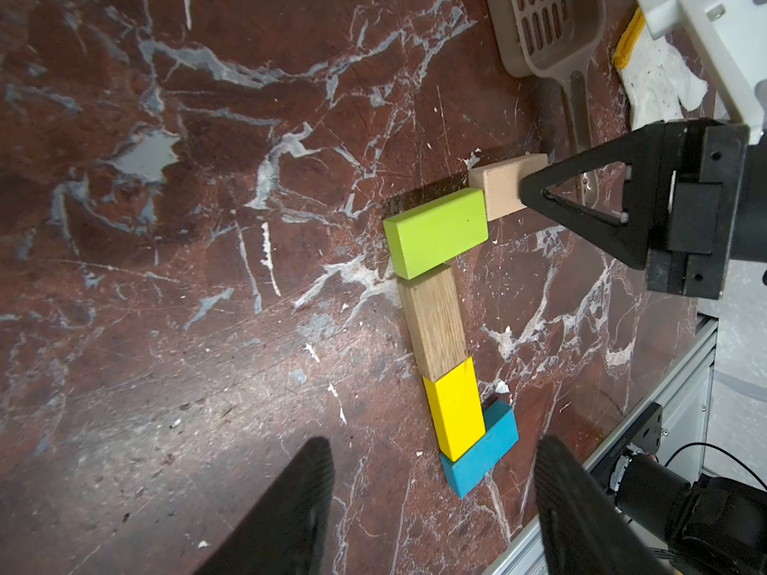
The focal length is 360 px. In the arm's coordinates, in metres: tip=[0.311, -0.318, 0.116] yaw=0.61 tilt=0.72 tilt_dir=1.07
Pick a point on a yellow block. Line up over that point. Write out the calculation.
Yellow block: at (452, 394)
Going straight down, the gripper lands at: (302, 331)
Offset right in the image ≈ 0.083 m
Offset up in the image ≈ -0.053 m
Image right, in the arm's axes = (cos(yaw), sin(yaw)) = (cos(0.61), sin(0.61)) = (0.820, 0.573)
Image up, in the arm's axes = (-sin(yaw), cos(yaw)) = (-0.573, 0.820)
Move = offset right × image right + offset up × image up = 0.083 × (0.820, 0.573) + (-0.053) × (-0.573, 0.820) = (0.098, 0.004) m
Target = tip + move = (0.311, -0.318) + (0.098, 0.004) = (0.409, -0.314) m
Distance to move = √(0.098² + 0.004²) = 0.098 m
Lined up already (within 0.02 m)? 0.098 ≥ 0.02, so no
